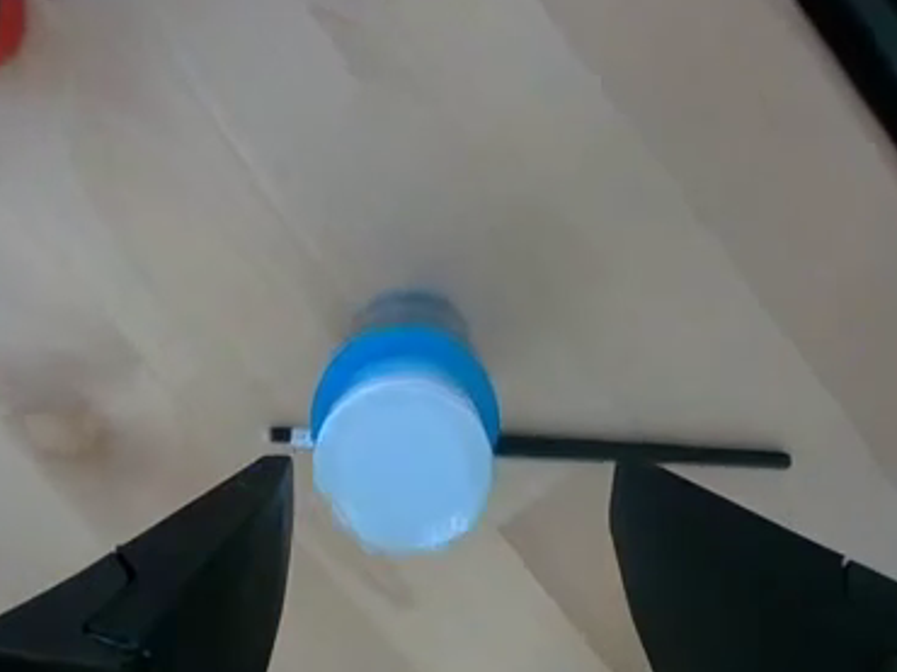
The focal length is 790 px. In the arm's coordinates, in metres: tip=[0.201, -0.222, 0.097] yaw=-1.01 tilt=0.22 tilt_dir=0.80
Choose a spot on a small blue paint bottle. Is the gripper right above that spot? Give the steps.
Small blue paint bottle: pixel (408, 425)
Where the gripper would land: (448, 478)
Gap right in the image ≈ -0.006 m
Gap up in the image ≈ 0.007 m
Image right, in the arm's axes = (cos(yaw), sin(yaw)) = (cos(-1.01), sin(-1.01)) = (0.532, -0.847)
Image up, in the arm's axes = (-sin(yaw), cos(yaw)) = (0.847, 0.532)
Move = gap right * image right + gap up * image up = -0.006 * (0.532, -0.847) + 0.007 * (0.847, 0.532) = (0.003, 0.009) m
Goal = tip + move = (0.201, -0.222) + (0.003, 0.009) = (0.204, -0.213) m
Distance to move = sqrt(0.003^2 + 0.009^2) = 0.009 m
Lined up (within 0.02 m)? 0.009 < 0.02, so yes
